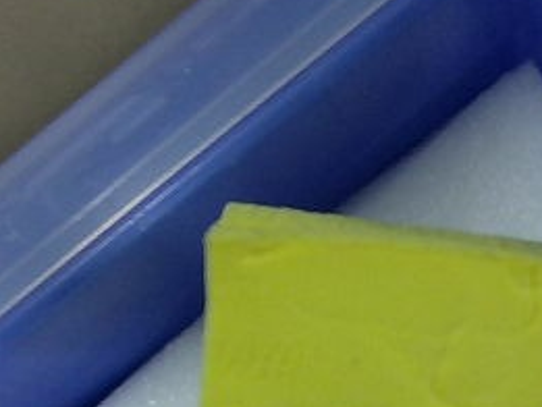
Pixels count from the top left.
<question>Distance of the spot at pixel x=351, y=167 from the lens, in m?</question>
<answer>0.206 m.</answer>
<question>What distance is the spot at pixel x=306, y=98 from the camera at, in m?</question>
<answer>0.177 m.</answer>
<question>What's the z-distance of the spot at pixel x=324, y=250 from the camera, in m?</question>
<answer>0.115 m.</answer>
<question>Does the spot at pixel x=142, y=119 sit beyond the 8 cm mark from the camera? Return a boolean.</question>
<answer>True</answer>
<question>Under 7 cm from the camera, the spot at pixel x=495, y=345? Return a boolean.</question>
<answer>False</answer>
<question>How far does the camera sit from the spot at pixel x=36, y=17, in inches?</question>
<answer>9.6 in.</answer>
